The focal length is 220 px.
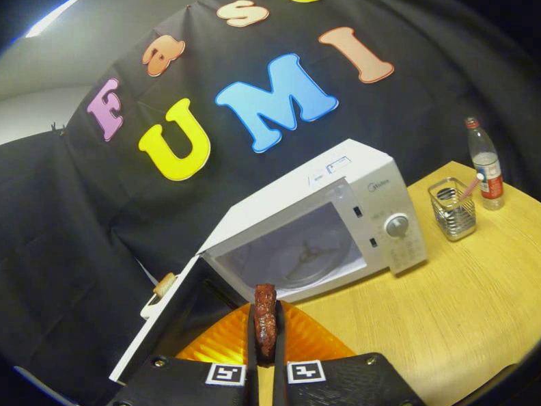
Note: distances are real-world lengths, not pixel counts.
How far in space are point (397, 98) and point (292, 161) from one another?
1.476ft

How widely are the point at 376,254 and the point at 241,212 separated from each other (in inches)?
11.75

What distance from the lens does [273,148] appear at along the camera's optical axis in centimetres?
73.7

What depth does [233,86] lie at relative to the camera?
0.68m

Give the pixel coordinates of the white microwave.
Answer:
(328, 227)

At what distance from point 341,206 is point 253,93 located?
58.4 cm

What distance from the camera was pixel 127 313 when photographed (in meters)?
0.73

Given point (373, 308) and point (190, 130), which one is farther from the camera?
point (190, 130)

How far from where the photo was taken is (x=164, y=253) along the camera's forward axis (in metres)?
0.94

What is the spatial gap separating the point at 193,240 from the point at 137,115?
68.2cm

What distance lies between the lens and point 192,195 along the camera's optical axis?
84.3 centimetres

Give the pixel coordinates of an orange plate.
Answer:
(233, 340)

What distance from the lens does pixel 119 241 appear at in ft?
3.01

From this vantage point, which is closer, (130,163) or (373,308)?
(373,308)

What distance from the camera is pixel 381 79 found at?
0.56 m

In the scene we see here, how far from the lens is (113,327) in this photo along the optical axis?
0.62 m

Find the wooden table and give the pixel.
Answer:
[470,317]

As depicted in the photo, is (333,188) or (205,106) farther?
(205,106)

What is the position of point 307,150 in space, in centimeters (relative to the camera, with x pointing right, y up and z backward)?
(12.3, 20.2, -71.8)

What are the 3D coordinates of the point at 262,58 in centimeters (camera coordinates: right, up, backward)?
(-2.3, 57.8, -62.2)
